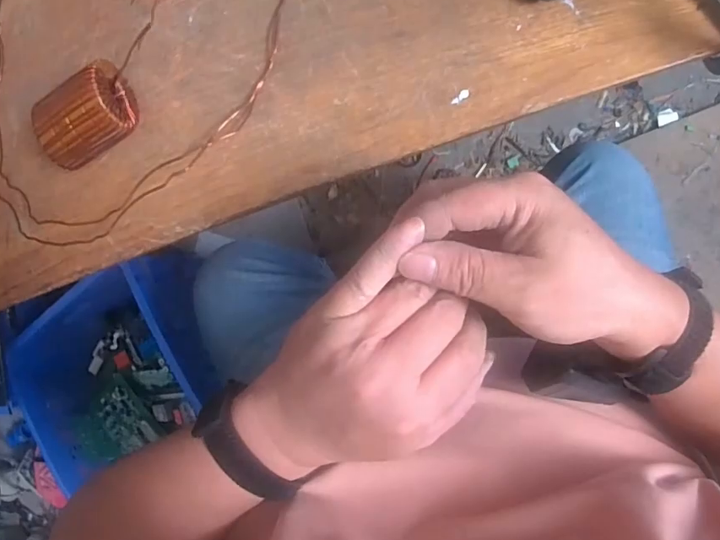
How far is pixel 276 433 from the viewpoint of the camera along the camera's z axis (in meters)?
0.247

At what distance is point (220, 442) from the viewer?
26.1 cm

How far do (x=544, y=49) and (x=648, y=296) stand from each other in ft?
0.641

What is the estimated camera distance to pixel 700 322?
224 mm

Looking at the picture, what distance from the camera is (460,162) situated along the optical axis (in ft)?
3.422

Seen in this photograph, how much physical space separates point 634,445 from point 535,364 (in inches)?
3.13

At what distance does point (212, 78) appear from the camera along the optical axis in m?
0.347

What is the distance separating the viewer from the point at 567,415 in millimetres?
282

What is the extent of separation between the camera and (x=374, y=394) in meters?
0.211

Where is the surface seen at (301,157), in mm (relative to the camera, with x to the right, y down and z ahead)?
(-40, -74, 342)

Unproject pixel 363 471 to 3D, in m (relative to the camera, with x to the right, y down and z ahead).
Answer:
(-0.002, 0.115, 0.283)

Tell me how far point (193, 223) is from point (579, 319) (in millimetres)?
260

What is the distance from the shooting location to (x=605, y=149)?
53.9cm

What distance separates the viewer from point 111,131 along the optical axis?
0.318 meters

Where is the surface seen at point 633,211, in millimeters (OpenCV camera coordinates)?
(284, -56, 488)

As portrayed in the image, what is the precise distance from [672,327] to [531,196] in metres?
0.100
